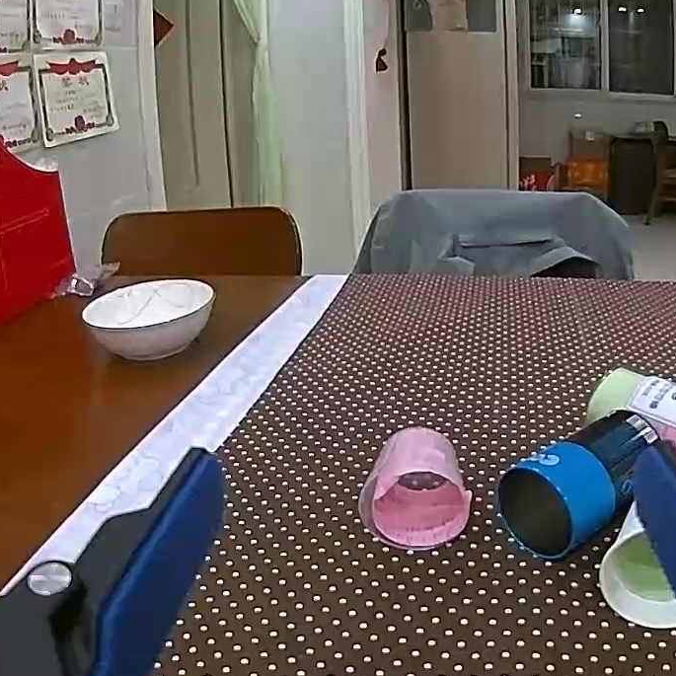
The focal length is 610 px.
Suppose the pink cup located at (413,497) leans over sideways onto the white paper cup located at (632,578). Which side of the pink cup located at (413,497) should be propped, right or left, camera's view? right
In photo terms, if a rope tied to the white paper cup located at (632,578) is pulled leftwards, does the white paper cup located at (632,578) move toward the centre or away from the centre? toward the centre
